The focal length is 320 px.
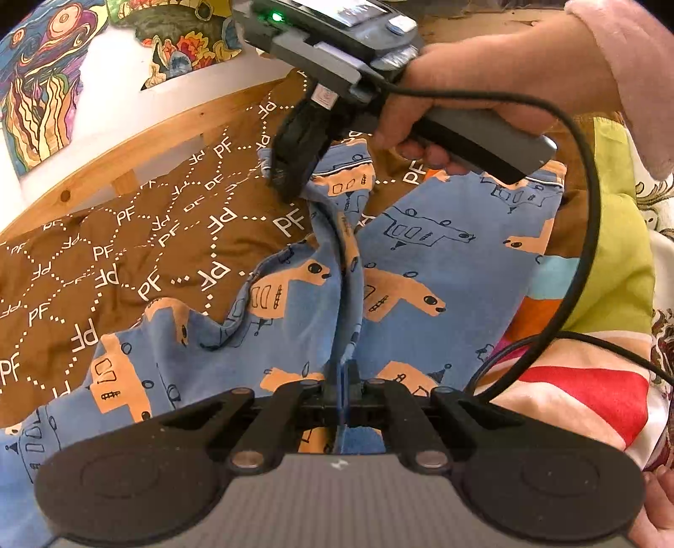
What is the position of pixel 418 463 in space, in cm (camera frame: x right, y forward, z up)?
(1.7, 5.8, -3.7)

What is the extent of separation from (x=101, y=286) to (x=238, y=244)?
0.164m

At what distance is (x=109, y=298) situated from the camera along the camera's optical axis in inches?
9.88

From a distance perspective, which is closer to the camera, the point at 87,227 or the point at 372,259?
the point at 372,259

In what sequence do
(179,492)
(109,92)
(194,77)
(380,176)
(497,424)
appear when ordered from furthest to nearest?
1. (194,77)
2. (109,92)
3. (380,176)
4. (497,424)
5. (179,492)

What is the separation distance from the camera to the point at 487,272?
0.207 m

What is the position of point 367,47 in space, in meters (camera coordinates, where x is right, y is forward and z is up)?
(0.012, 0.107, 0.108)

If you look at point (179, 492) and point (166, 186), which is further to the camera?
point (166, 186)

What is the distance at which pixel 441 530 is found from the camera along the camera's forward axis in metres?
0.039

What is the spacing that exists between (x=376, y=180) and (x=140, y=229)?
283 mm

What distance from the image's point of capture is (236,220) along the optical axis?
281 mm

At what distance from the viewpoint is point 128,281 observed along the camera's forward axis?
26.2 cm

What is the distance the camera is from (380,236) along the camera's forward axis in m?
0.249

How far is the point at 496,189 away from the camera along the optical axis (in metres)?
0.260

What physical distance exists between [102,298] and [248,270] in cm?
16.6

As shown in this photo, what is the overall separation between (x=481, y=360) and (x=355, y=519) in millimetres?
150

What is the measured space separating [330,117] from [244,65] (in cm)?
61.3

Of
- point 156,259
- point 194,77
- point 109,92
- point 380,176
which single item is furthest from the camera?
point 194,77

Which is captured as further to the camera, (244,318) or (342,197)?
(342,197)

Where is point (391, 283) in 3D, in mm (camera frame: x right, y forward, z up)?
(34, 211, 6)

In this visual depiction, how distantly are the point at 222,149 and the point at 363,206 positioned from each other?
0.314 metres

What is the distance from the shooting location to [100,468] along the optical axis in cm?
4.5

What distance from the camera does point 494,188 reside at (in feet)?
0.861
